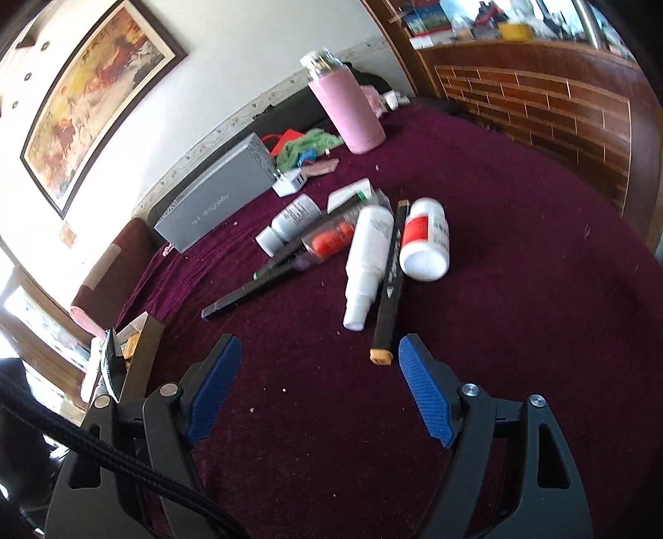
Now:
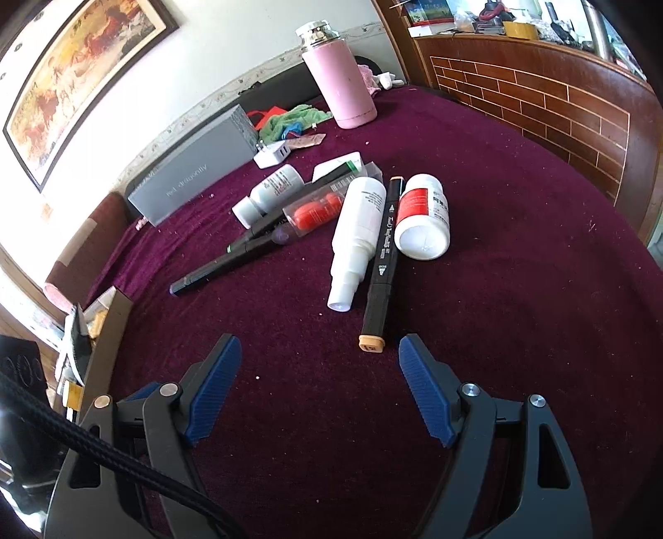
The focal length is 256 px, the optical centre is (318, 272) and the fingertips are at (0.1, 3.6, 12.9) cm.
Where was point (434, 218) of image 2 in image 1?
[433, 243]
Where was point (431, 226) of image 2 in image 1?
[431, 250]
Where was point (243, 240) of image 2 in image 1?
[267, 268]
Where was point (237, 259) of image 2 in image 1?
[263, 285]
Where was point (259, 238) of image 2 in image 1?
[282, 266]
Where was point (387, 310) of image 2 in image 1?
[394, 327]
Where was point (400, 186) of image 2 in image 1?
[406, 212]
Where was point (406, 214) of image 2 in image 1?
[409, 241]
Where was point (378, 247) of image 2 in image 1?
[387, 271]
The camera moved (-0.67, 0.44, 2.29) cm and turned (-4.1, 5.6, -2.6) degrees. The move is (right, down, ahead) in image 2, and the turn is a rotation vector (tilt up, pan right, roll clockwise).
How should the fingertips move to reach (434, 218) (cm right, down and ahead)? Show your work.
Same point in image 1: (433, 243)
Lens distortion: small
With the camera's turn undone = (433, 243) rotated by (4.1, -5.6, 2.6) degrees = (407, 230)
Parallax in x = 407 - 434 = -27 px
Pixels from centre = 407 - 318 = 89 px
Depth = (focal length * move right - pixels from centre * move ahead) / parallax = (256 * (-0.67) - 89 * 2.29) / (-27) = (-171.52 - 203.81) / (-27) = -375.33 / (-27) = 13.9 cm
Right of the camera: about 6.9 cm
Down from the camera: about -3.2 cm
From the fingertips = (right, down, depth) - fingertips = (6.9, -3.2, 13.9) - (0.1, 3.6, 12.9) = (6.8, -6.8, 1.0) cm
Between the fingers? no
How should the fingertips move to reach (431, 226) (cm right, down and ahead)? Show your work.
Same point in image 1: (431, 250)
Lens distortion: small
With the camera's turn undone = (431, 250) rotated by (4.1, -5.6, 2.6) degrees = (404, 237)
Parallax in x = 404 - 431 = -27 px
Pixels from centre = 404 - 318 = 86 px
Depth = (focal length * move right - pixels from centre * move ahead) / parallax = (256 * (-0.67) - 86 * 2.29) / (-27) = (-171.52 - 196.94) / (-27) = -368.46 / (-27) = 13.6 cm
Right of the camera: about 6.6 cm
Down from the camera: about -2.7 cm
From the fingertips = (right, down, depth) - fingertips = (6.6, -2.7, 13.6) - (0.1, 3.6, 12.9) = (6.5, -6.3, 0.7) cm
Between the fingers? no
